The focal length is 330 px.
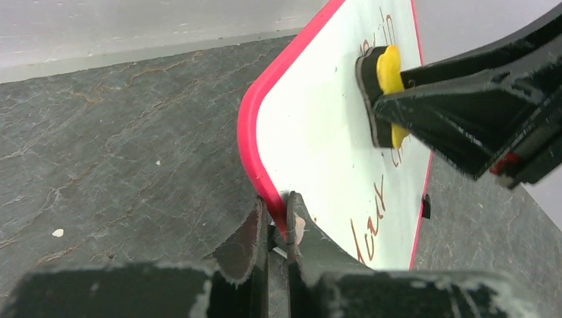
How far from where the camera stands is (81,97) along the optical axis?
12.35 inches

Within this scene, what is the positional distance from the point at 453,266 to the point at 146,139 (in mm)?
391

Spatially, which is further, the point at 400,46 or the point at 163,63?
the point at 163,63

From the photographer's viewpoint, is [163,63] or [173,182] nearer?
[173,182]

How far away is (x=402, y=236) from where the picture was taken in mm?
298

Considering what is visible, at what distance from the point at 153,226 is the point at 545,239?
596 mm

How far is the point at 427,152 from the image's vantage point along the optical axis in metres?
0.41

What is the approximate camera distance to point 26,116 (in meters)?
0.28

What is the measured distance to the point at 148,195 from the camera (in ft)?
0.97

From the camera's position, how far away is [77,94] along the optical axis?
314mm

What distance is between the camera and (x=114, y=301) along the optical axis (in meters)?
0.03

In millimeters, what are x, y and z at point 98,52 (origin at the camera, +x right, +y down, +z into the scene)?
(-194, -113, 348)

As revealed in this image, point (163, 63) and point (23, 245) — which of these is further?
point (163, 63)

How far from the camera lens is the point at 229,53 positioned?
430 mm

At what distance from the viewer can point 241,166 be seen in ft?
1.15

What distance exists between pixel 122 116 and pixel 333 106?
231 mm

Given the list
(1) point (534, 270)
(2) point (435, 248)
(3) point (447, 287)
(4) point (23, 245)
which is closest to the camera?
(3) point (447, 287)

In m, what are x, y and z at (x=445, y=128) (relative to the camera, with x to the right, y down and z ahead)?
(0.103, -0.019, 0.204)

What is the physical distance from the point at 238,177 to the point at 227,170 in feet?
0.05

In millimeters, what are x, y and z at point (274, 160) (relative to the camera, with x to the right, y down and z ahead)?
(-3, 1, 133)

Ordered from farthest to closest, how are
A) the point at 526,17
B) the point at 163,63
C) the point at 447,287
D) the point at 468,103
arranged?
the point at 526,17 → the point at 163,63 → the point at 468,103 → the point at 447,287

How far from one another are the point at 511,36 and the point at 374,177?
120 millimetres

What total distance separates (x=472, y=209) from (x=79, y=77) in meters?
0.53
